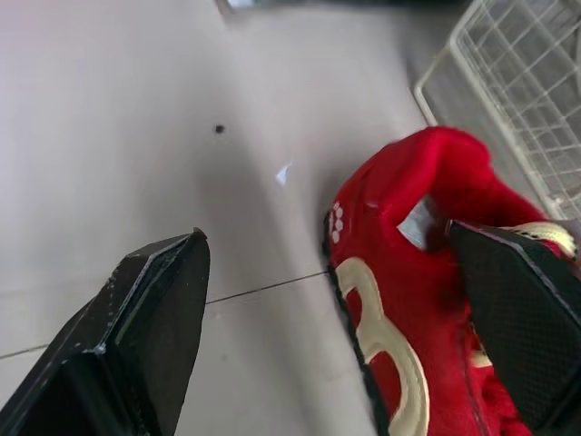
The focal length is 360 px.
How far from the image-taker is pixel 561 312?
60 millimetres

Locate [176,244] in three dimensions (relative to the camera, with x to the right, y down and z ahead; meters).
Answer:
(-0.026, 0.007, 0.081)

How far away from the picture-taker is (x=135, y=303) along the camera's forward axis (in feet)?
0.203

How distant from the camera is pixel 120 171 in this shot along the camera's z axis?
147mm

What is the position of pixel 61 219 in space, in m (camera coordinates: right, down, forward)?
(-0.087, 0.002, 0.133)

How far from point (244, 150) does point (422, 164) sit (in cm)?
8.3

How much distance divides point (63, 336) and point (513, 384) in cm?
8.5

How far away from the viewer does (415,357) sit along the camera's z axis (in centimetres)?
11.2

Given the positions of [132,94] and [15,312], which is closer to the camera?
[15,312]

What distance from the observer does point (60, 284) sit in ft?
0.409

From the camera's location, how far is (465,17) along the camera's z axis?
0.228 metres

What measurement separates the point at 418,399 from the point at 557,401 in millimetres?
62

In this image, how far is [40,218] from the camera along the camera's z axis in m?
0.132

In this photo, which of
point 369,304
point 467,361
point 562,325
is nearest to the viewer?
point 562,325

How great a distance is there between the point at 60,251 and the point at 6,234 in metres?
0.019

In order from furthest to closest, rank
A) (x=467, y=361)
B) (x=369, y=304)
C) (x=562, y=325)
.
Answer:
(x=369, y=304)
(x=467, y=361)
(x=562, y=325)

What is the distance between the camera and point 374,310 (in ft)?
0.443

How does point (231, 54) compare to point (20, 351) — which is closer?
point (20, 351)

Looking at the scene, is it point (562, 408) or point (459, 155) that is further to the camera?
point (459, 155)

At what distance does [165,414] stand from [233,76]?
0.158 m

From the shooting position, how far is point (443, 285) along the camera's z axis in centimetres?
9.9

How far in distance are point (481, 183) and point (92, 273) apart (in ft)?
0.478

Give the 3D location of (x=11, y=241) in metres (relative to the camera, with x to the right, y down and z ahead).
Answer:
(-0.101, 0.010, 0.127)
